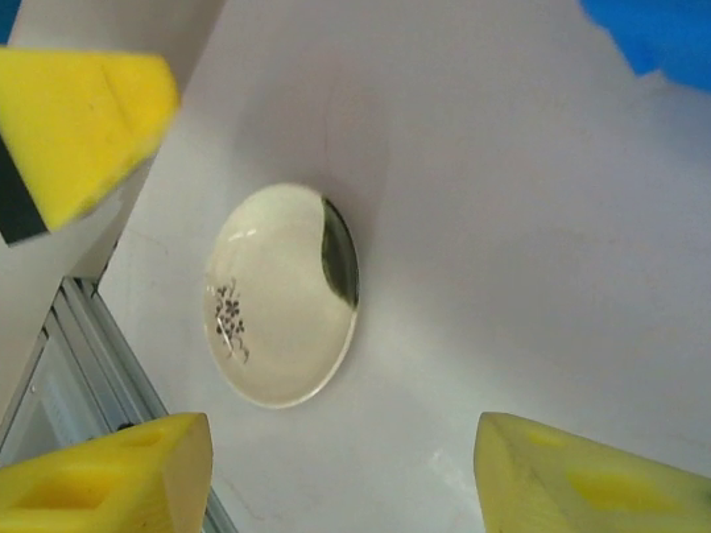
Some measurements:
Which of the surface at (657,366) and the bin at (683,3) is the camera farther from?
surface at (657,366)
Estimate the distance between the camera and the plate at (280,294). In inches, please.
14.4
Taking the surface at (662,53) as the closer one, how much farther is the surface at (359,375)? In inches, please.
4.8
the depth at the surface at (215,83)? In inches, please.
17.6
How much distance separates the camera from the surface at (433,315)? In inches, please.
11.6
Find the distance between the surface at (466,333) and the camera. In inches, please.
11.1
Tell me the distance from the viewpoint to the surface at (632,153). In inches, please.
9.5
